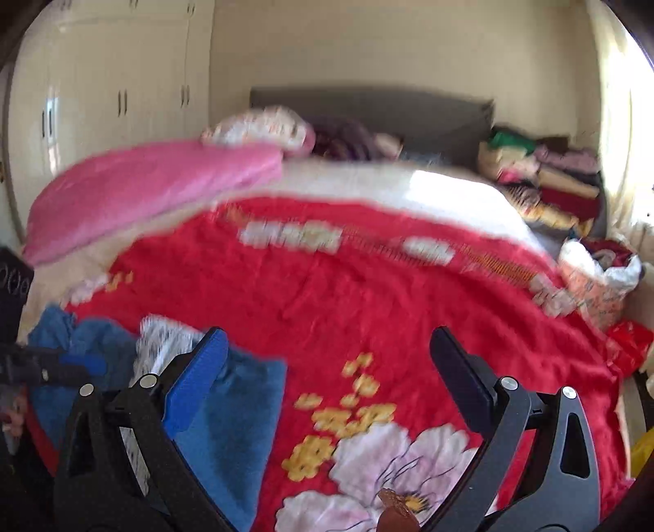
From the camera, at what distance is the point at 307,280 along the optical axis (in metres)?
0.356

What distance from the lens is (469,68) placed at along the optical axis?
1391 millimetres

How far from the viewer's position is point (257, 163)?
2.869 feet

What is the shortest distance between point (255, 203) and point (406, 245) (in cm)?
40.1

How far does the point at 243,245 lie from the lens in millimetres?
430

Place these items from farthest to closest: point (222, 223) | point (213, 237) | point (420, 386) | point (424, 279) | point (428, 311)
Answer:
point (222, 223), point (213, 237), point (424, 279), point (428, 311), point (420, 386)

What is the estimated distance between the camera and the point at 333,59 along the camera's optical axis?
173.5cm

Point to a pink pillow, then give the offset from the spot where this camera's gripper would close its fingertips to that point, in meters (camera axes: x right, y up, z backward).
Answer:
[143,188], offset (-0.541, 0.252, -0.446)

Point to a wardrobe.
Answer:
(114,89)

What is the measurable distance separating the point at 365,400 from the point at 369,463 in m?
0.065

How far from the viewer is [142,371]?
0.170 m

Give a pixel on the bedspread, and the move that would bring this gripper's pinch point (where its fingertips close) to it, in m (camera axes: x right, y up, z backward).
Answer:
[368, 294], offset (0.056, -0.008, -0.208)

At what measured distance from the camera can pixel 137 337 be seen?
223 millimetres

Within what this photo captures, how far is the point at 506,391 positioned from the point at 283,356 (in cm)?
22.2

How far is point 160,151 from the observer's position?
766 mm

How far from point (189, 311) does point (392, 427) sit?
10.62 inches

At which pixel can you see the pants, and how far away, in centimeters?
(237,393), 18.4 centimeters

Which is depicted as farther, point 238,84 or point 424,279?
point 238,84

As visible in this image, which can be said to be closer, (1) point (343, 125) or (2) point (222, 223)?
(2) point (222, 223)

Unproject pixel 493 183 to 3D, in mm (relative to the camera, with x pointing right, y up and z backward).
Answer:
(1041, 486, -1274)

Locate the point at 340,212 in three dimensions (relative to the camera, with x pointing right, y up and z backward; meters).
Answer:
(0.034, 0.119, -0.600)
